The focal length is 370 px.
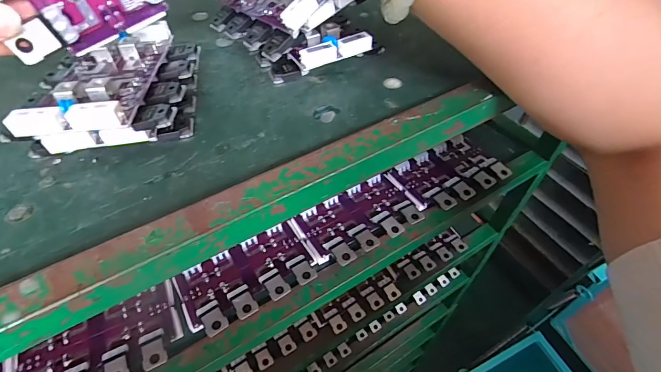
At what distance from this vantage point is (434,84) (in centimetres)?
24.4

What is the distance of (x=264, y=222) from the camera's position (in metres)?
0.181

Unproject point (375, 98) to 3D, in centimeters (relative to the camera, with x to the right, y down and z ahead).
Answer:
(2.9, -5.7, 23.8)

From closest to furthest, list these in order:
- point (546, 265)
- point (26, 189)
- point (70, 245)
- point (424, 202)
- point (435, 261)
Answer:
1. point (70, 245)
2. point (26, 189)
3. point (424, 202)
4. point (435, 261)
5. point (546, 265)

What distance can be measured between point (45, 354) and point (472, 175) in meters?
0.372

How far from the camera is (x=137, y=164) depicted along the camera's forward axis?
7.99 inches

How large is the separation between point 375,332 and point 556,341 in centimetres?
84.9

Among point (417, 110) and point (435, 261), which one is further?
point (435, 261)

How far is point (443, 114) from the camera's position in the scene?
213 millimetres

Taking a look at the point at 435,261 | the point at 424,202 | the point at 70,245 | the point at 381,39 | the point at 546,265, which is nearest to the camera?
the point at 70,245

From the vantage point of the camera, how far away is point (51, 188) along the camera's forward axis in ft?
0.632

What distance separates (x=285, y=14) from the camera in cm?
22.5

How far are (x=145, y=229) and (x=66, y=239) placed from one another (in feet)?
0.135

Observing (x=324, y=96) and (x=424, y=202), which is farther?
(x=424, y=202)

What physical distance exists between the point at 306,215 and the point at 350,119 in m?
0.134

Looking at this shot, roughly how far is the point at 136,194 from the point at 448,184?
10.38 inches

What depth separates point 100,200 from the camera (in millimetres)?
186

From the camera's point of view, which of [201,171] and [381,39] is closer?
[201,171]

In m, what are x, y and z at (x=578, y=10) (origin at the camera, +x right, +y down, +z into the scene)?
(0.121, -0.086, 0.178)

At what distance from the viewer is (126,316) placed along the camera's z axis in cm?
27.4

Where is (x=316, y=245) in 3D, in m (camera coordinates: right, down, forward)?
(-0.012, 0.050, 0.312)

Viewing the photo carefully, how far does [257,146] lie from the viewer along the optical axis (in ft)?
0.688
